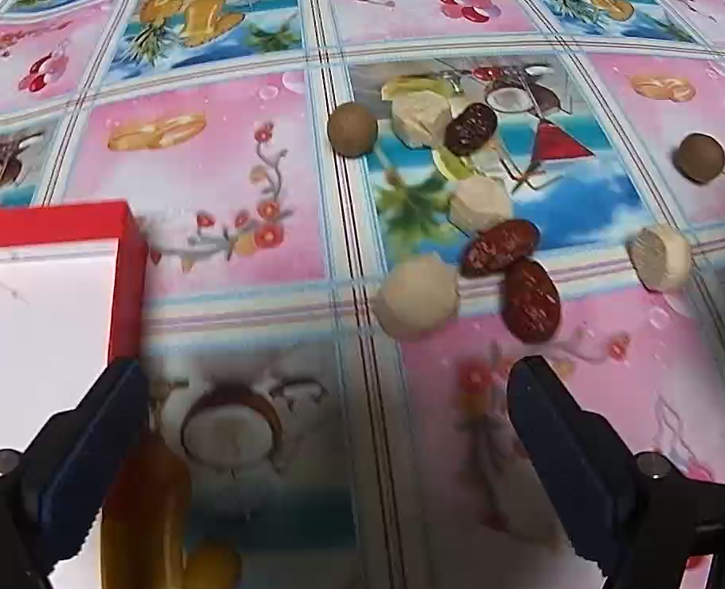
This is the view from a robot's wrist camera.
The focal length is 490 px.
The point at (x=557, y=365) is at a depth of 16.1 centimeters.
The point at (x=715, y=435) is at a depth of 14.3 centimeters.
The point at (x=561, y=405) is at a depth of 9.3 centimeters.
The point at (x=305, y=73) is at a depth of 23.5 centimeters.
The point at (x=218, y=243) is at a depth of 18.7 centimeters.
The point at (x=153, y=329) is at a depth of 16.9 centimeters.
